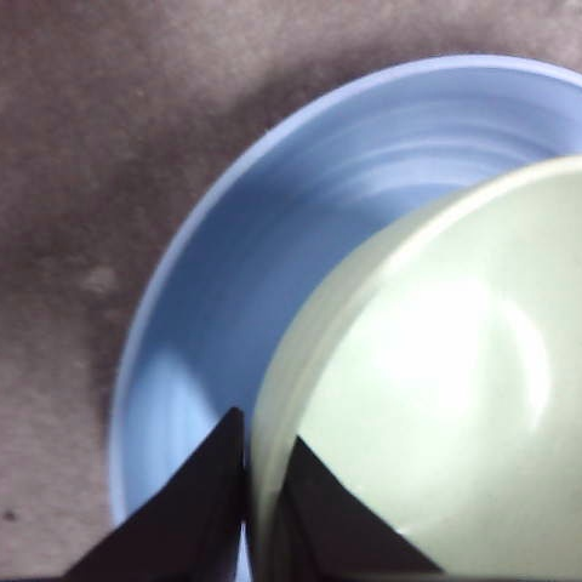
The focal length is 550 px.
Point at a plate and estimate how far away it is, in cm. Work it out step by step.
Pixel: (257, 268)
Edges: (115, 383), (556, 66)
Size in the image = √((556 - 115)² + (383 - 66)²) = 543 px
True size ≈ 14.3 cm
Depth = focal length × true size / size in the image = 550 × 14.3 / 543 = 14.5 cm
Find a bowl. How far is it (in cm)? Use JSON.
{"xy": [463, 388], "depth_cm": 15.4}
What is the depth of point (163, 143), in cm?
15.4
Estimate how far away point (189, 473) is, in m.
0.092
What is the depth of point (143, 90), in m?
0.152
